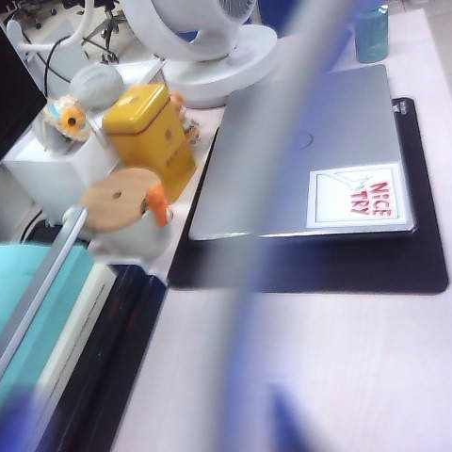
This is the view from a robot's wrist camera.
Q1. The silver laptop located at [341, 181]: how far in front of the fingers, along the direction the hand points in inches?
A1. 14.5

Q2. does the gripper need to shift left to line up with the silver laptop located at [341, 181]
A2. no

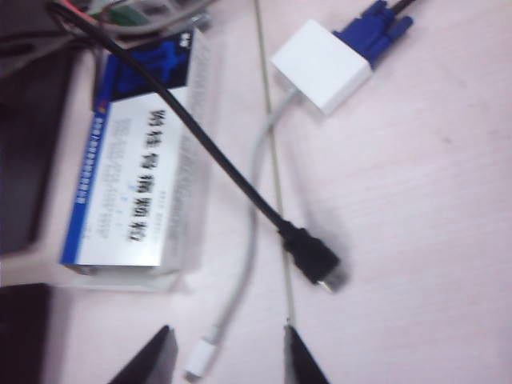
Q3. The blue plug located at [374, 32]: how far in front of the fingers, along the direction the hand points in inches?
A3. 6.9

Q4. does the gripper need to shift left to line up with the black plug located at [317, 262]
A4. no

